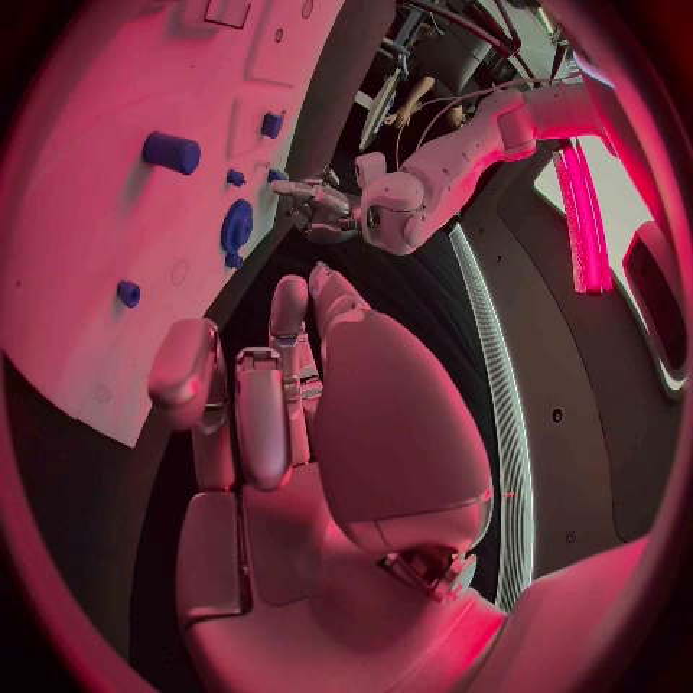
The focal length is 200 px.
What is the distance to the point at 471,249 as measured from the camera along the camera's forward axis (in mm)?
1869

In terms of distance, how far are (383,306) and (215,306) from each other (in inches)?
31.32

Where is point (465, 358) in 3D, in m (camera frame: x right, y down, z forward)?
(0.838, 0.071, 1.178)

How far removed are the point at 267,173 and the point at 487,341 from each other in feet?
5.944

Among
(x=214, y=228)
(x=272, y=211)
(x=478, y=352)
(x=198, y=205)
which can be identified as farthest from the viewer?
(x=478, y=352)

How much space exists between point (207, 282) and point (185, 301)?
0.043 m

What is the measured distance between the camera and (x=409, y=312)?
3.433ft

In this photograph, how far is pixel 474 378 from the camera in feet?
3.775

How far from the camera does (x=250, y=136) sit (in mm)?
151

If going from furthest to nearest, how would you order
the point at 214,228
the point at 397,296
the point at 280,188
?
the point at 397,296 → the point at 280,188 → the point at 214,228

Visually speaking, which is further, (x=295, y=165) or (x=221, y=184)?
(x=295, y=165)

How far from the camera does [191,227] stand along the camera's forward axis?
14.5cm

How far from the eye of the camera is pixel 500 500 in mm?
806

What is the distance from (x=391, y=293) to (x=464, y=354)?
64.4cm

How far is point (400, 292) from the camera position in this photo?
108.9 cm

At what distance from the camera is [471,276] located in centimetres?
177.3

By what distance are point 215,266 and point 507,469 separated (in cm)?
156.8

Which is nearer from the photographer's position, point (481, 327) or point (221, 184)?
point (221, 184)

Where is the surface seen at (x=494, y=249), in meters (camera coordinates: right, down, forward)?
(1.542, -0.783, 1.544)

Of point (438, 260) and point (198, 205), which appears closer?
point (198, 205)

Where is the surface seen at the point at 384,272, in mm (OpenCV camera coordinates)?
(248, -341, 1092)

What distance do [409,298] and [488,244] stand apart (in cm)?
140.3

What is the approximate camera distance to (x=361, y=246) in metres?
1.085
